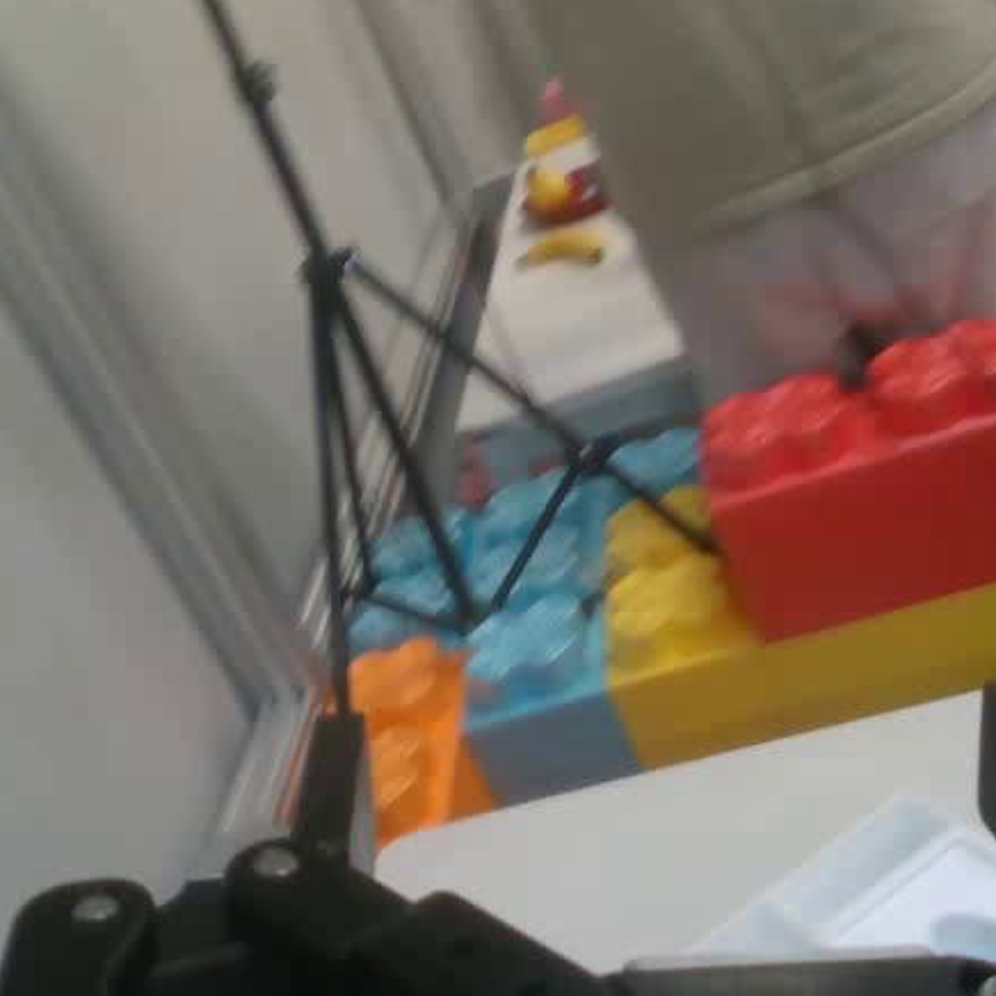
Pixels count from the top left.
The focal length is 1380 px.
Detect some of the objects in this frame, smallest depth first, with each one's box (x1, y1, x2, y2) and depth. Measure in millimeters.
1. blue toy block: [466, 599, 640, 804], 1276 mm
2. orange toy block: [350, 637, 466, 845], 1315 mm
3. yellow toy block: [608, 487, 710, 576], 1397 mm
4. blue toy block: [468, 525, 585, 610], 1408 mm
5. blue toy block: [347, 605, 425, 658], 1453 mm
6. blue toy block: [612, 427, 701, 498], 1509 mm
7. blue toy block: [480, 471, 580, 548], 1553 mm
8. blue toy block: [372, 509, 477, 580], 1569 mm
9. yellow banana: [519, 228, 605, 267], 2074 mm

